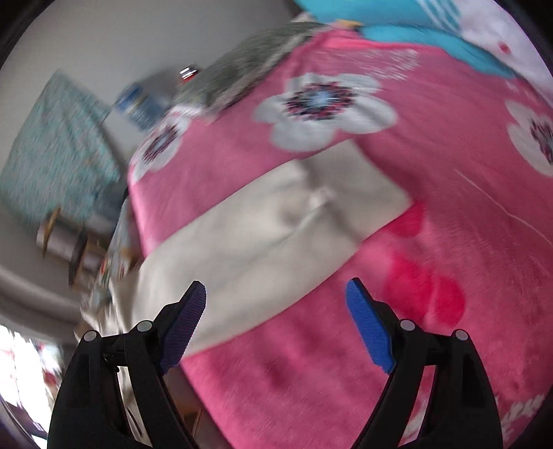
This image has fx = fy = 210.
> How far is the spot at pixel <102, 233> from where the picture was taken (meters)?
1.518 m.
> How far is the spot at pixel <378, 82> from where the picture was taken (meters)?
0.272 m.
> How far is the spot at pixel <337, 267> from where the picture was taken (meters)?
0.179 m.
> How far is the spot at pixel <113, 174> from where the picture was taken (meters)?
1.406 m.
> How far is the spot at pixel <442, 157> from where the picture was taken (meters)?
0.175 m.
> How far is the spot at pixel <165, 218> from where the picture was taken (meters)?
0.329 m.
